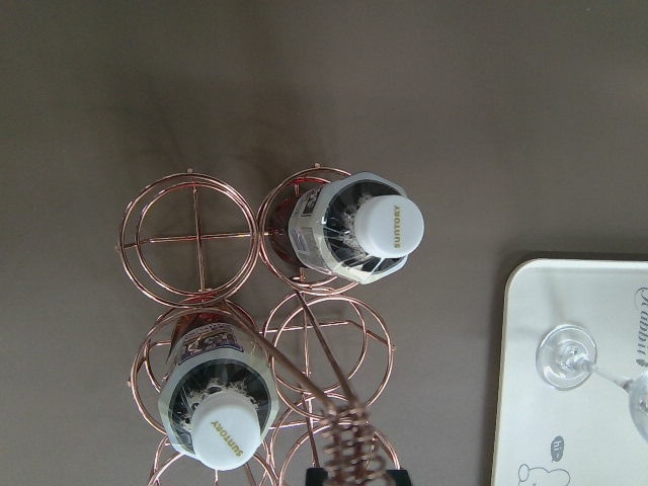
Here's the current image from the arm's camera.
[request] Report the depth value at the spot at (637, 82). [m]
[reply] The depth is 0.484 m.
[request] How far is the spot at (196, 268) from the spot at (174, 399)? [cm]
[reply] It's about 18.7 cm.
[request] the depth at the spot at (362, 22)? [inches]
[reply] The depth is 16.9 in.
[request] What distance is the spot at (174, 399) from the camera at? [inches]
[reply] Depth: 9.6 in.
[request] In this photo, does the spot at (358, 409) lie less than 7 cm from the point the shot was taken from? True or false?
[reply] False.
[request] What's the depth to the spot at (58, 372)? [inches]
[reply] Estimated at 15.8 in.
